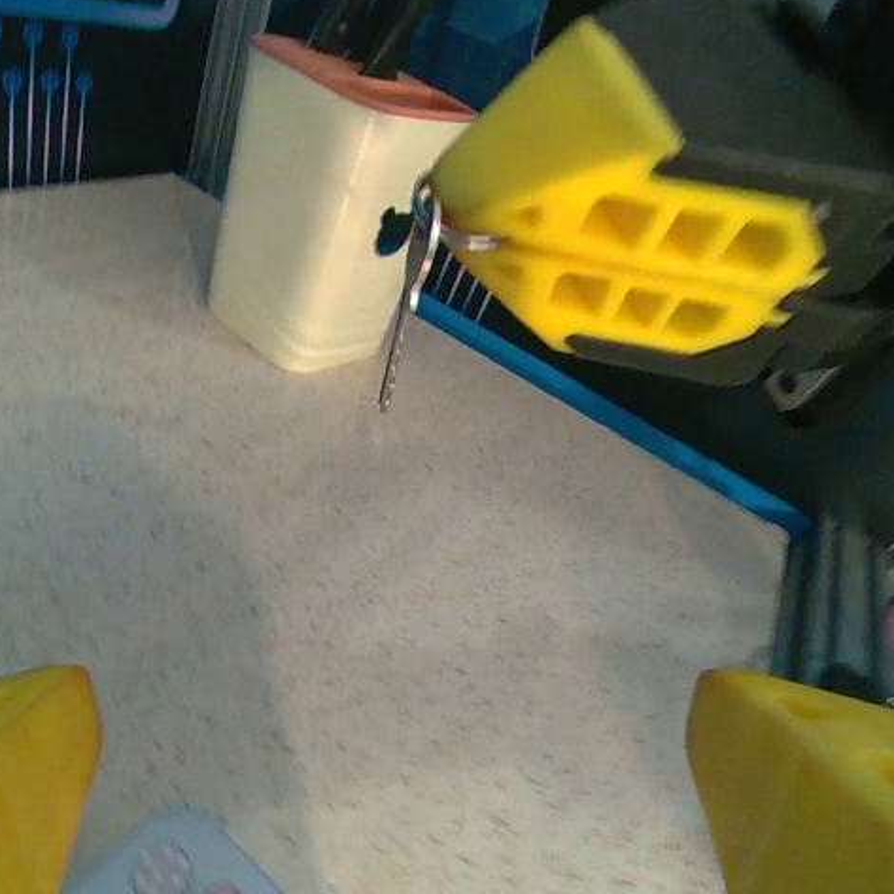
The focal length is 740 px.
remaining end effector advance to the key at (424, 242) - 66 mm
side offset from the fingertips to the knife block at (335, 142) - left by 37 mm
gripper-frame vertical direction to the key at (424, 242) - up
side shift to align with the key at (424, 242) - right by 5 mm
